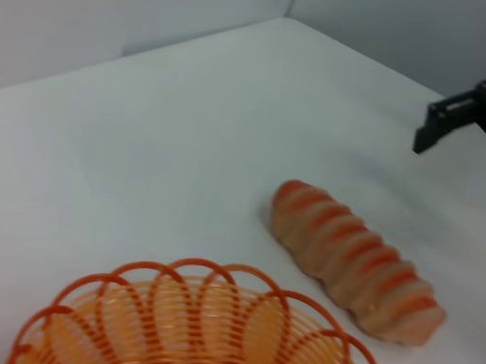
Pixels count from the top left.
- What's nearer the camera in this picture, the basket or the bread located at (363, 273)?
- The basket.
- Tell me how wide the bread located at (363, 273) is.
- 5.0cm.
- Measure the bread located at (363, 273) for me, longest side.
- 13.3cm.
